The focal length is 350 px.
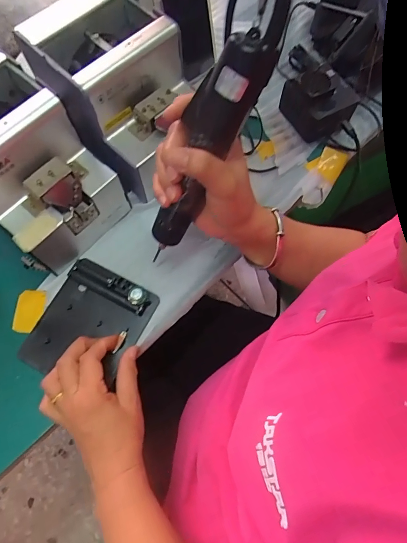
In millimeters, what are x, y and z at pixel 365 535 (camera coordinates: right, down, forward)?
(70, 115, 154)

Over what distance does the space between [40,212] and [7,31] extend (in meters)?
0.368

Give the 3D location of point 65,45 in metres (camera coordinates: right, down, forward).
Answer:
(-0.146, -0.240, 0.376)

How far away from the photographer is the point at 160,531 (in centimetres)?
30.1

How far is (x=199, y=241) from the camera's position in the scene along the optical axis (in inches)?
17.20

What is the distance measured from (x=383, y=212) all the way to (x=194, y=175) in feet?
2.840

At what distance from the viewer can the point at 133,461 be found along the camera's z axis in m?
0.328

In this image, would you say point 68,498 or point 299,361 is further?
point 68,498

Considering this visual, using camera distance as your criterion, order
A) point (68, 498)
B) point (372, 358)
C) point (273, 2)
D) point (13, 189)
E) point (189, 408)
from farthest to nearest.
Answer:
point (68, 498)
point (189, 408)
point (13, 189)
point (273, 2)
point (372, 358)

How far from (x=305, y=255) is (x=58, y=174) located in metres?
0.278

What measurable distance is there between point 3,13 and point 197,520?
0.704 m

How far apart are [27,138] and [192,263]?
21.6 cm

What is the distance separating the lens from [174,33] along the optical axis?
1.200ft

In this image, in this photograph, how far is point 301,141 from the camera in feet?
1.598

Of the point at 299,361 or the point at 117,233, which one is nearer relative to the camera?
the point at 299,361

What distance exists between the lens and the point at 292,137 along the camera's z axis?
487 mm

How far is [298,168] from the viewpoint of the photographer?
0.466 meters

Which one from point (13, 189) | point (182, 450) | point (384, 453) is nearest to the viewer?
point (384, 453)

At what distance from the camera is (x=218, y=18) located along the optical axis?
0.545 meters

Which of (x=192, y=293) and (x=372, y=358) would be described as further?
(x=192, y=293)

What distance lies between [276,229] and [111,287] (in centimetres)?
19.6

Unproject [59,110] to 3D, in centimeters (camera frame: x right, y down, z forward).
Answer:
(-13.9, -15.6, 34.3)

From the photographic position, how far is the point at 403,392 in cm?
16.7
